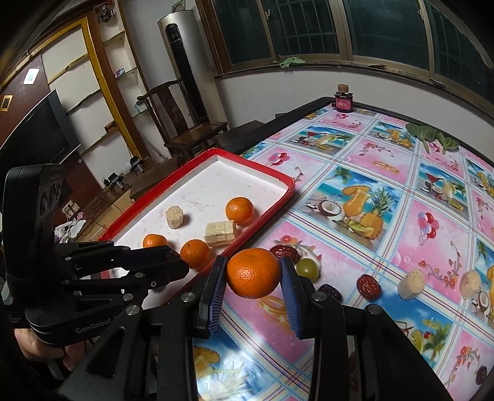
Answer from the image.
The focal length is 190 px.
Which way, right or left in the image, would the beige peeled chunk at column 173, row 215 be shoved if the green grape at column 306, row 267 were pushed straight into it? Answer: Left
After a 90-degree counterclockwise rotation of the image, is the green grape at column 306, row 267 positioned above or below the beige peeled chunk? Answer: Above
